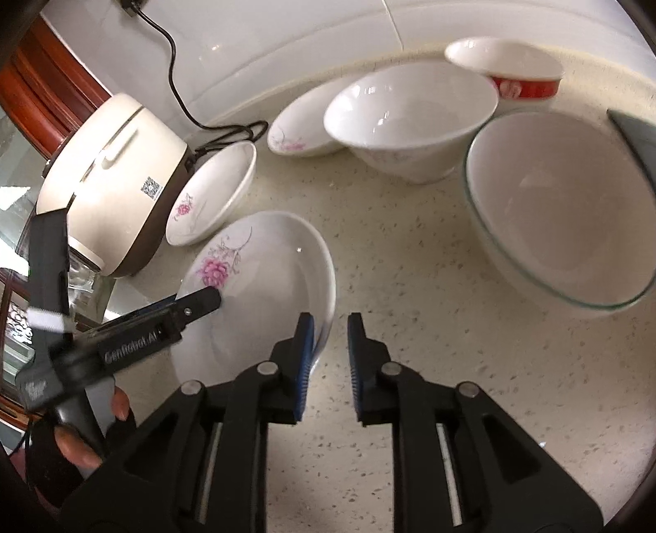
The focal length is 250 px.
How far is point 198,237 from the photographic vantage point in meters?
0.27

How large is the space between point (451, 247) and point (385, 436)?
0.13 metres

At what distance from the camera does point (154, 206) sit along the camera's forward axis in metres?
0.31

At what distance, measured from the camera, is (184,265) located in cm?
28.7

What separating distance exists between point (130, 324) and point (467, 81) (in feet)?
0.94

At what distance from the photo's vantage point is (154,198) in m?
0.31

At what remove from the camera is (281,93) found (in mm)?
360

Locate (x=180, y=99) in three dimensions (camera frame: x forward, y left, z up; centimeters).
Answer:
(34.8, 28.5, 32.5)

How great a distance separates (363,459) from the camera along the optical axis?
123 mm

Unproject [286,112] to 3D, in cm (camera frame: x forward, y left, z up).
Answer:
(30.6, 5.8, 21.7)

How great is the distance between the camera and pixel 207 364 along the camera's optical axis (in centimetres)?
16.3

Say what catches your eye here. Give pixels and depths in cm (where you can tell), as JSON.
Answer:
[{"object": "big glass-rimmed bowl", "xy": [563, 205]}, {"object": "white bowl", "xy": [410, 119]}, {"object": "tabletop", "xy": [410, 288], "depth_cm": 15.2}, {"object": "red-sided bowl", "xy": [509, 69]}]

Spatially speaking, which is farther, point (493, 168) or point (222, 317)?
point (222, 317)

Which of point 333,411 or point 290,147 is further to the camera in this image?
point 290,147

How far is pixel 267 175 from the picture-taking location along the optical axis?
0.28m

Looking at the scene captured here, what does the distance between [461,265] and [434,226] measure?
1.36 inches

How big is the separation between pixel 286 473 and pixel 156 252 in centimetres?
37.8

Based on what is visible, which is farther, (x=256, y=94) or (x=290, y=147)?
(x=256, y=94)
